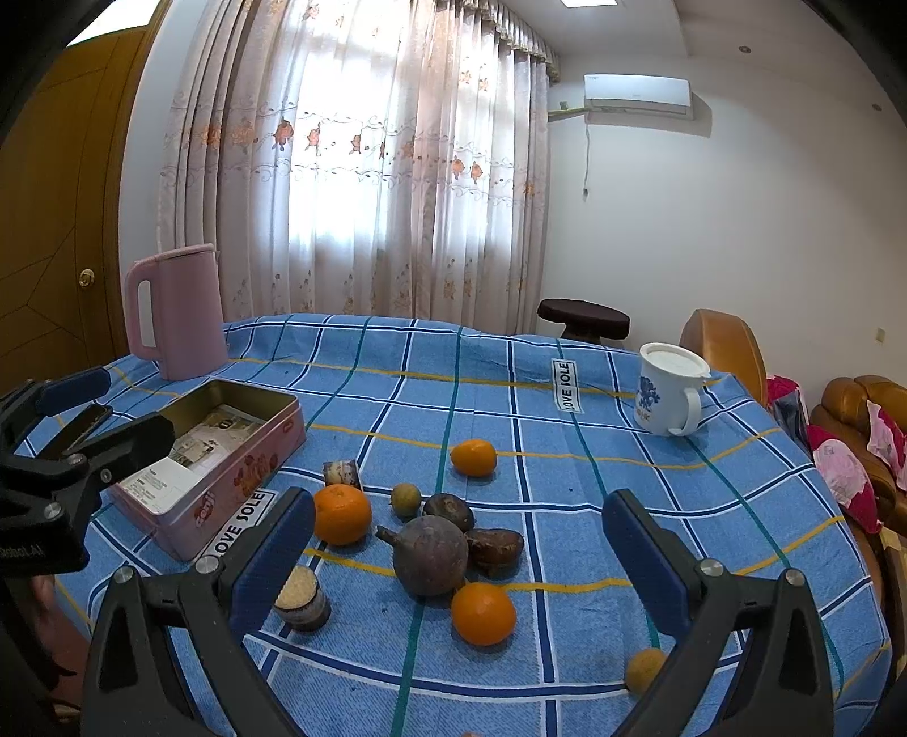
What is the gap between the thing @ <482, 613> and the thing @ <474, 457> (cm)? 13.3
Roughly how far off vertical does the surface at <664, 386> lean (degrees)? 7
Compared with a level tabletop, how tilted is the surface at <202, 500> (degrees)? 85
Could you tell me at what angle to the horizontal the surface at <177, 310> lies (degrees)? 87
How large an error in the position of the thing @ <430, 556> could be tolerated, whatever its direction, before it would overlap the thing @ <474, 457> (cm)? 10.5
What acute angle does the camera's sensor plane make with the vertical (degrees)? 22
